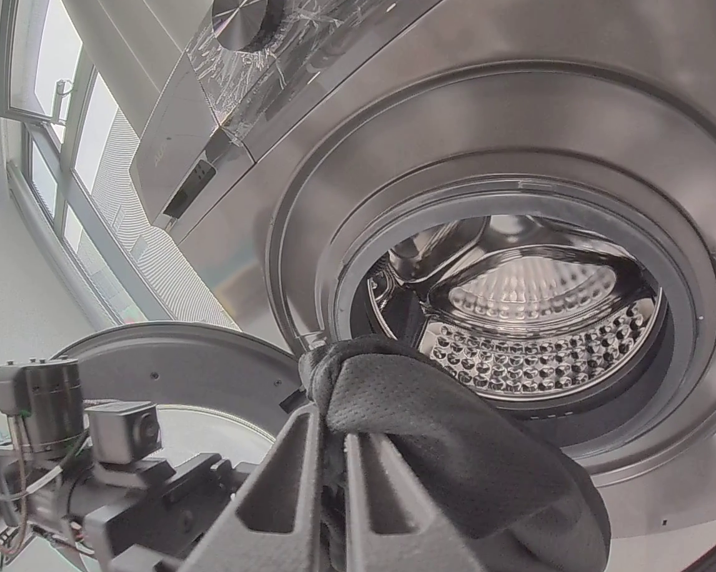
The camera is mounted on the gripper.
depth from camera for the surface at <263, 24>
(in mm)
146 millimetres
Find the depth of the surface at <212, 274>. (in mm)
362 millimetres
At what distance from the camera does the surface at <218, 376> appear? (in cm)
31.0 centimetres
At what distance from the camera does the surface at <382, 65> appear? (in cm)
15.6 centimetres
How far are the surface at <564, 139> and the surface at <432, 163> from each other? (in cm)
8.0 centimetres
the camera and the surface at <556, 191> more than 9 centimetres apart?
yes
